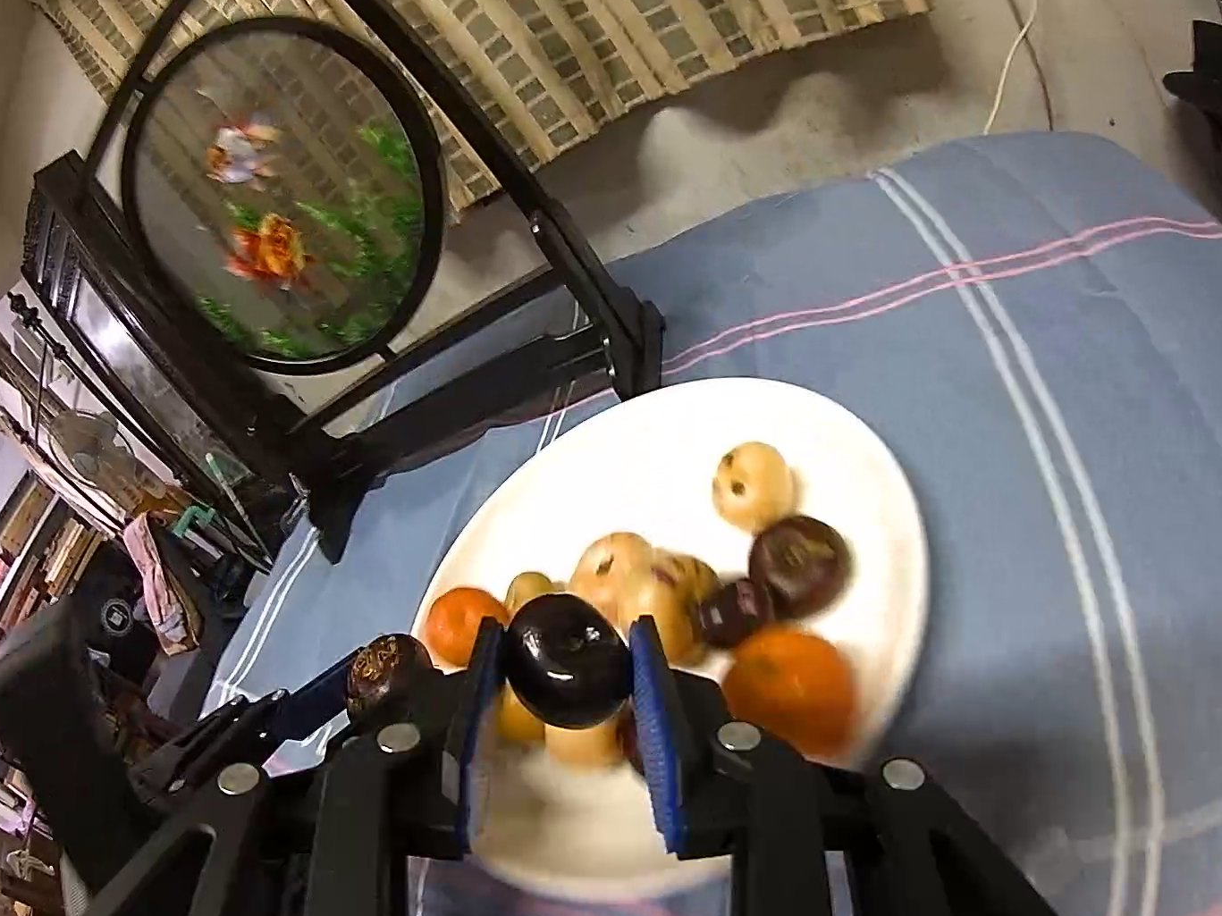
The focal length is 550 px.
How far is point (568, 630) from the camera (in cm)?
11.7
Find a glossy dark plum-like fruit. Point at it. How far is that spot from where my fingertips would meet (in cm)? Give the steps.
Where the fingertips would meet: pixel (577, 645), depth ≈ 12.9 cm
Glossy dark plum-like fruit: pixel (568, 659), depth ≈ 11.2 cm
Ahead = object depth - fingertip depth = 11.2 - 12.9 = -1.7 cm
Right of the fingertips ≈ -0.2 cm
Down from the fingertips ≈ -0.1 cm
Distance = √(ahead² + right² + down²) = √((-1.7)² + (-0.2)² + (-0.1)²) = 1.7 cm
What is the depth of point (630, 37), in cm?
61.3
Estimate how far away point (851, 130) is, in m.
0.67
